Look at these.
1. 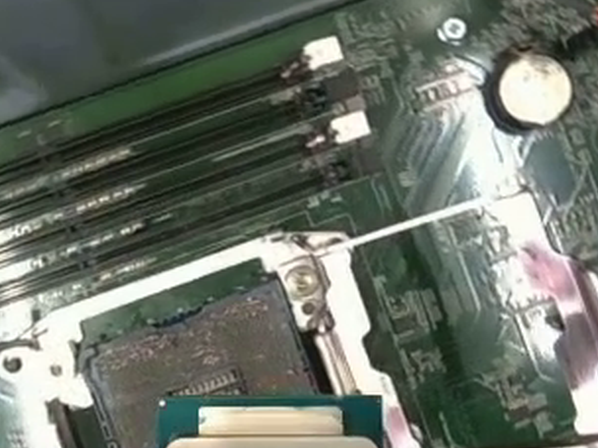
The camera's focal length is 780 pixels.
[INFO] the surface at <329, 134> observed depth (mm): 206
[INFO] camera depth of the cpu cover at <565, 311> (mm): 224
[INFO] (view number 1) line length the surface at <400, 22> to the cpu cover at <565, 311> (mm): 93
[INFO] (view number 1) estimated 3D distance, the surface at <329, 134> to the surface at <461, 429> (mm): 89
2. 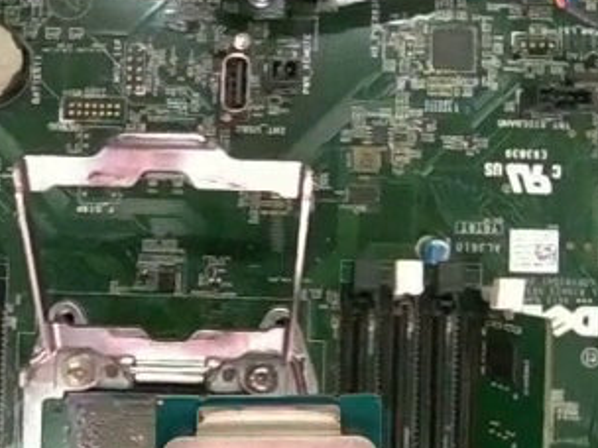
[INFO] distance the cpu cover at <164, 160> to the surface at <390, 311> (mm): 70
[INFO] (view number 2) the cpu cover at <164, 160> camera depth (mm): 200
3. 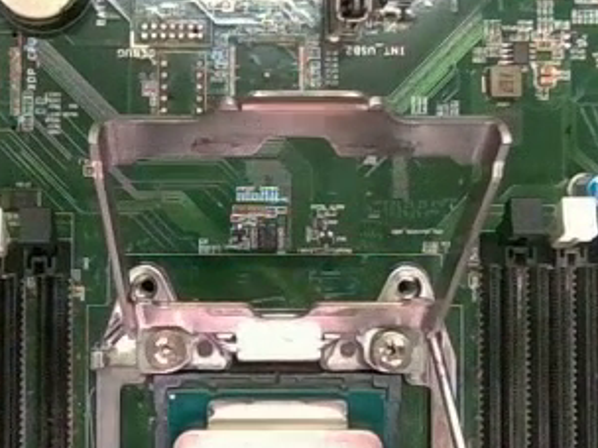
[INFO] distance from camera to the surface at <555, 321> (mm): 170
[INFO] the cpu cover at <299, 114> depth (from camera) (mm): 167
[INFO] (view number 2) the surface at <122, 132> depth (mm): 201
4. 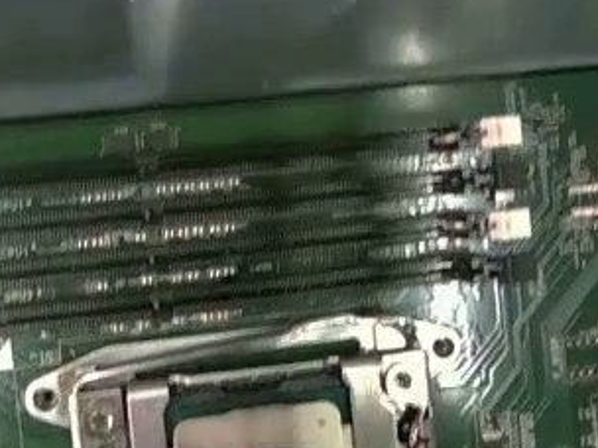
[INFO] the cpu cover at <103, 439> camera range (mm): 172
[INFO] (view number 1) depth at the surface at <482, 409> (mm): 222
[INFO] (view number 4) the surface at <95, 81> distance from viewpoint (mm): 146
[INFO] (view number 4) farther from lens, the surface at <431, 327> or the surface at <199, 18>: surface at <431, 327>
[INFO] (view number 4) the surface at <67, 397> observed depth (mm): 173
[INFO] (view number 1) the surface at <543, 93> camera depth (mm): 219
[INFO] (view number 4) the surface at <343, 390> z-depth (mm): 182
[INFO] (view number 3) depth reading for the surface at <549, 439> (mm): 171
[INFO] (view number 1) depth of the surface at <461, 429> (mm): 222
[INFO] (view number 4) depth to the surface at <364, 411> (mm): 182
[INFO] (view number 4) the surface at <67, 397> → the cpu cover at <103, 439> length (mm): 12
